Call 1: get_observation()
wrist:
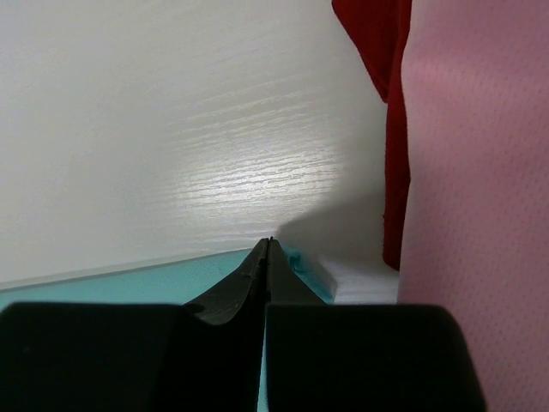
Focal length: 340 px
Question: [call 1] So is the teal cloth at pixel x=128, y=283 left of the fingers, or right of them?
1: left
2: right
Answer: 1: left

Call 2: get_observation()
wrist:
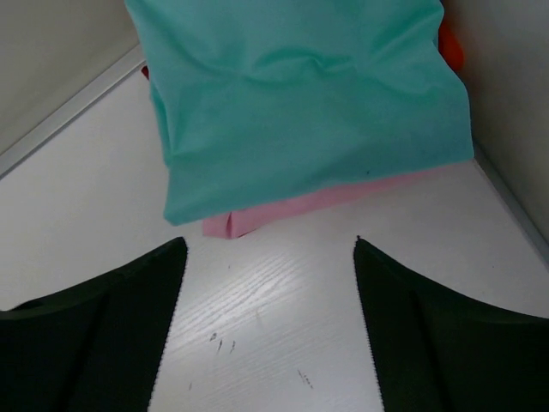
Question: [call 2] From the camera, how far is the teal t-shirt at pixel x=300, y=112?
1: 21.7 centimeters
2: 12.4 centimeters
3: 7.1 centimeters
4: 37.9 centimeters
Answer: 1: 21.7 centimeters

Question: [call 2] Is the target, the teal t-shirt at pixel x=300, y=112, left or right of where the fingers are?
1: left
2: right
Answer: 2: right

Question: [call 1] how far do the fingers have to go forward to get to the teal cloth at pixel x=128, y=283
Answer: 0.8 centimeters

